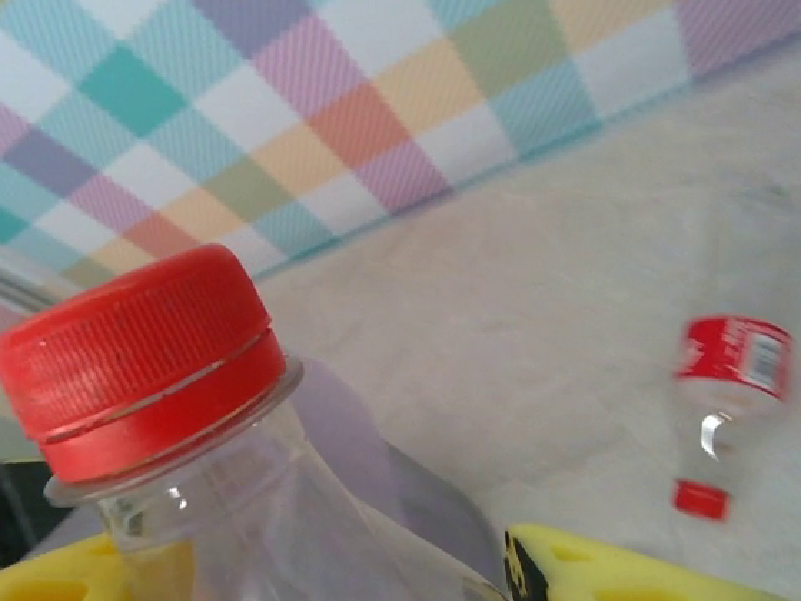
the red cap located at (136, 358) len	3.4 centimeters
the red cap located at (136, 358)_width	2.2 centimeters
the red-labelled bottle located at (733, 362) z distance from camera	35.6 centimeters
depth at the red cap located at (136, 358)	6.5 centimeters
